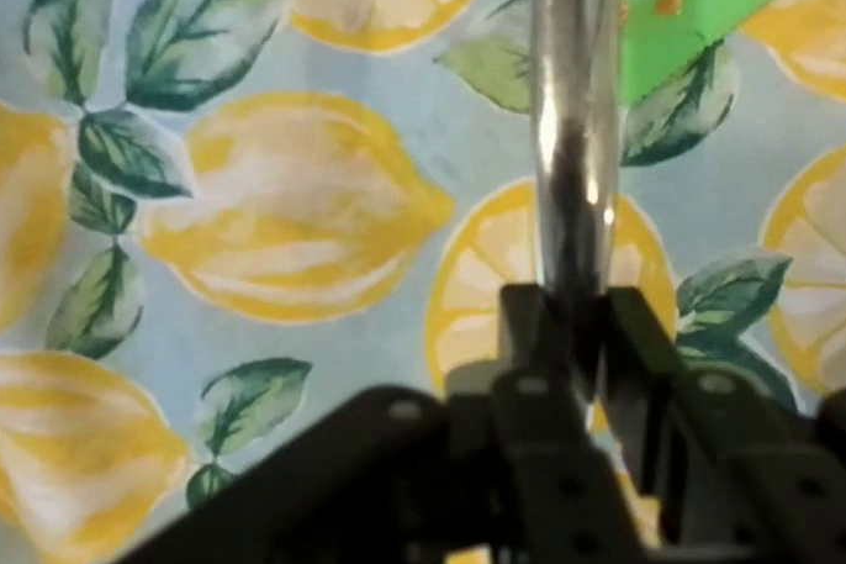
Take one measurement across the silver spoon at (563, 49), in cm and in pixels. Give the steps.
Actual span ≈ 1.6 cm
Endpoints: (531, 49), (620, 51)
Span in pixels = sqrt((620 - 531)^2 + (51 - 49)^2) = 89 px
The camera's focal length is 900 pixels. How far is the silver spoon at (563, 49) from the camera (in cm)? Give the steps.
Depth = focal length * actual span / span in pixels = 900 * 1.6 / 89 = 16.2 cm
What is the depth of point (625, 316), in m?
0.154
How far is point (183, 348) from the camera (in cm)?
26.7
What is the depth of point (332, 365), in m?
0.266
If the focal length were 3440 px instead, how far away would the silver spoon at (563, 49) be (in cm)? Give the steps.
Depth = focal length * actual span / span in pixels = 3440 * 1.6 / 89 = 61.8 cm
